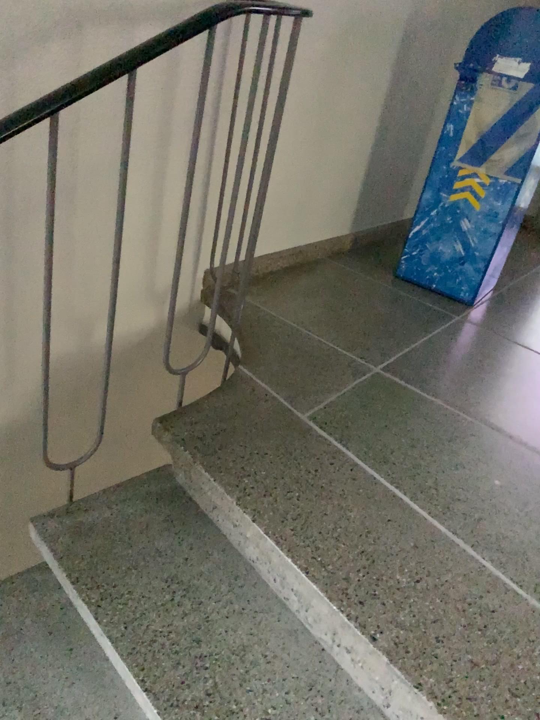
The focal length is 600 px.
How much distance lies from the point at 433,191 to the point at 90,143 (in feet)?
4.79

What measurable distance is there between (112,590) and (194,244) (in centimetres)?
118

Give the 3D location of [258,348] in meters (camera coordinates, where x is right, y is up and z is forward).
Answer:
(-0.03, 0.01, 1.87)

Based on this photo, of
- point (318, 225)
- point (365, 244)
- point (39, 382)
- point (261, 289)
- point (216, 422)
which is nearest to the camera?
point (216, 422)

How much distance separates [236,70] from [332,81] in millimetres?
730

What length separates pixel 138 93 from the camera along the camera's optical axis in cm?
162

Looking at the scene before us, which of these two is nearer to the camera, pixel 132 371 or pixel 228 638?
pixel 228 638

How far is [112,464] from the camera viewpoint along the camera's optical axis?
2174 mm

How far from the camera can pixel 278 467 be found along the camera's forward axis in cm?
140

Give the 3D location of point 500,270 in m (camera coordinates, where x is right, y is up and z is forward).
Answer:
(1.10, 0.39, 2.84)

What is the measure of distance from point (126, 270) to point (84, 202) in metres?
0.30

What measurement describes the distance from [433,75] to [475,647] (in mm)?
2546

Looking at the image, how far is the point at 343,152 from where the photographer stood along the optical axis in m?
2.49

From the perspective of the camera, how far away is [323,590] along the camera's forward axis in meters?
1.12

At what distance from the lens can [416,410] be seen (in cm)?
174

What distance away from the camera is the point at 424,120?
295cm

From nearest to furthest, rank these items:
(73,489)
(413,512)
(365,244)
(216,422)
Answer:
(413,512) < (216,422) < (73,489) < (365,244)

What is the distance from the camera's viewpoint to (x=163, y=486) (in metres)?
1.50

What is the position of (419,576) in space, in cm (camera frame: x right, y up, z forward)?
(30, -45, 119)

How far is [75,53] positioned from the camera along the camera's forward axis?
54.5 inches

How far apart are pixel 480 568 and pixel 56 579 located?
86cm

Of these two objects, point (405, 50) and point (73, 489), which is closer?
point (73, 489)

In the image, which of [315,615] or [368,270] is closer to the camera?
[315,615]
